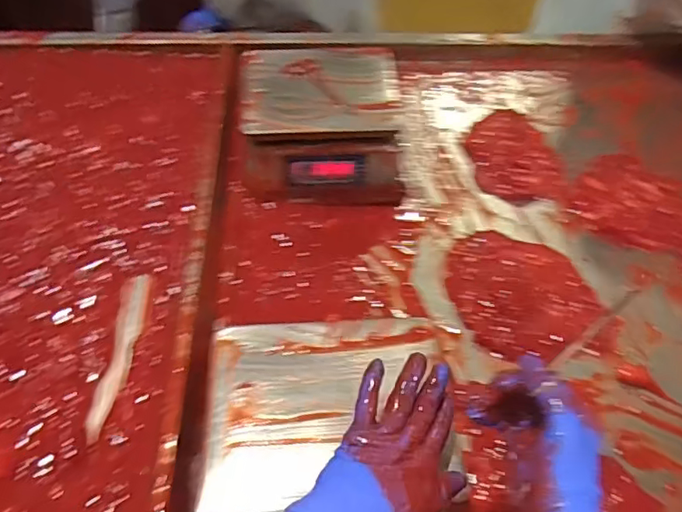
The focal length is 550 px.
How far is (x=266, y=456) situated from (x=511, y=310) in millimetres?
385

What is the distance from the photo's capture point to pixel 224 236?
76.9 cm

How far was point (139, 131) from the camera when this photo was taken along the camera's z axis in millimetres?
874

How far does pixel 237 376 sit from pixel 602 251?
0.576 meters

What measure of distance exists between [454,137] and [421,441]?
2.065 ft

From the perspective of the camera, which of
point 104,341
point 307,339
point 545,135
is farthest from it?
point 545,135

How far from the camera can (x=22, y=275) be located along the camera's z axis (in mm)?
726

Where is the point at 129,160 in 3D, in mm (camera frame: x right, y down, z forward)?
(-320, -144, 838)

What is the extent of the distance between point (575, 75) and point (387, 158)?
1.716 ft

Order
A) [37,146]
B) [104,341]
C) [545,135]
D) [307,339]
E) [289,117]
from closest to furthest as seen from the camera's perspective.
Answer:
[307,339], [104,341], [289,117], [37,146], [545,135]

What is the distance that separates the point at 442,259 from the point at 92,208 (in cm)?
50.3

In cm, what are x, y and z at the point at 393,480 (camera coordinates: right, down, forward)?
(3.8, 16.2, 40.1)

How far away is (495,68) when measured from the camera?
1097mm

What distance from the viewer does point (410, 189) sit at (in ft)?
2.824

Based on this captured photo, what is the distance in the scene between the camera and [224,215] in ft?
2.587

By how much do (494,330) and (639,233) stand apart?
29.5 centimetres

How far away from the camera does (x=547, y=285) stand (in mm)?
745

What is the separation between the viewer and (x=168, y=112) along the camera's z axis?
0.898 m

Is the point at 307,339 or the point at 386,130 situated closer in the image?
the point at 307,339

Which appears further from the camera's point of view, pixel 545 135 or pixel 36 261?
pixel 545 135

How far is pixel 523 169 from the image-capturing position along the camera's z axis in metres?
0.884

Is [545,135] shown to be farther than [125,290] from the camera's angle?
Yes

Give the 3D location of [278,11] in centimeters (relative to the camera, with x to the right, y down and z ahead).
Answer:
(-15.4, -59.8, 135.5)
